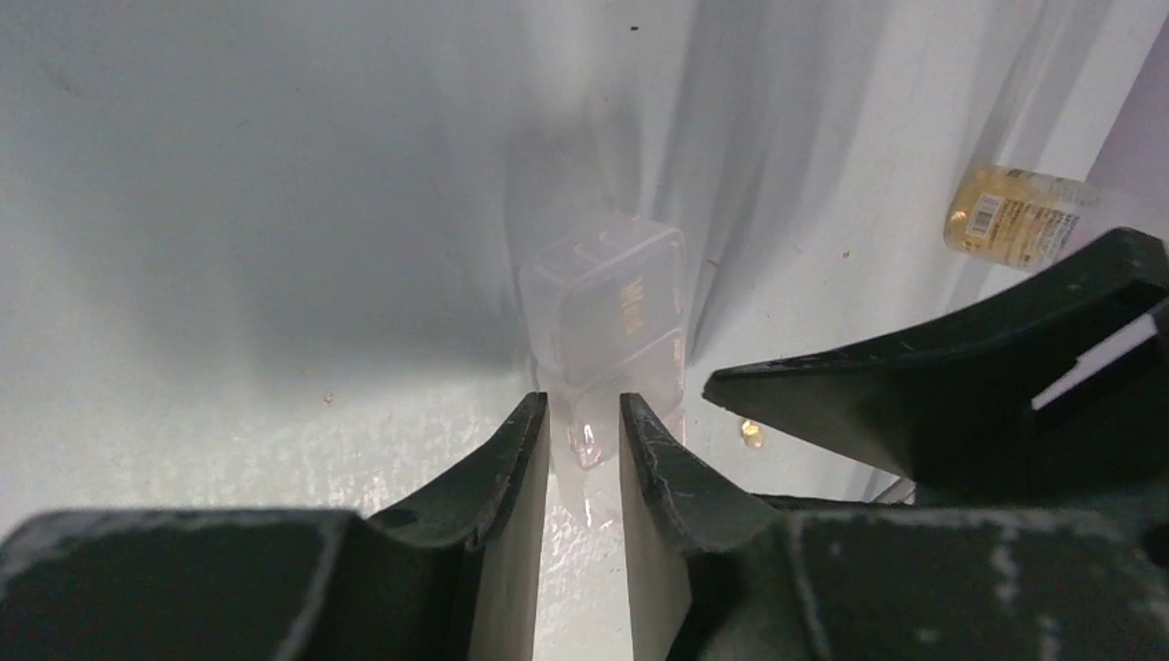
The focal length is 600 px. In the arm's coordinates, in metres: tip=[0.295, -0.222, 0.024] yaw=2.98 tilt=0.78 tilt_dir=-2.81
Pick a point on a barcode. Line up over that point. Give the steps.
Barcode: pixel (987, 203)
Going straight down, the gripper lands at: (582, 406)
Gap right in the image ≈ 0.287 m
Gap up in the image ≈ -0.010 m (measured parallel to the ground, though from here the point appears above the landing spot)
Image right, in the arm's axes = (cos(yaw), sin(yaw)) = (cos(2.98), sin(2.98)) = (-0.987, 0.161)
Image up, in the arm's axes = (-sin(yaw), cos(yaw)) = (-0.161, -0.987)
Move = gap right × image right + gap up × image up = 0.287 × (-0.987, 0.161) + (-0.010) × (-0.161, -0.987) = (-0.282, 0.056) m
Target = tip + move = (0.295, -0.222) + (-0.282, 0.056) = (0.013, -0.166) m
Distance to move = √((-0.282)² + 0.056²) = 0.288 m
Lined up before the move (within 0.02 m)? 0.288 ≥ 0.02, so no
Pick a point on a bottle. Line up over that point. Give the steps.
Bottle: pixel (1024, 216)
Going straight down, the gripper lands at: (582, 406)
Gap right in the image ≈ 0.287 m
Gap up in the image ≈ -0.013 m (measured parallel to the ground, though from here the point appears above the landing spot)
Image right, in the arm's axes = (cos(yaw), sin(yaw)) = (cos(2.98), sin(2.98)) = (-0.987, 0.161)
Image up, in the arm's axes = (-sin(yaw), cos(yaw)) = (-0.161, -0.987)
Move = gap right × image right + gap up × image up = 0.287 × (-0.987, 0.161) + (-0.013) × (-0.161, -0.987) = (-0.281, 0.059) m
Target = tip + move = (0.295, -0.222) + (-0.281, 0.059) = (0.014, -0.163) m
Distance to move = √((-0.281)² + 0.059²) = 0.287 m
Lined up before the move (within 0.02 m)? 0.287 ≥ 0.02, so no
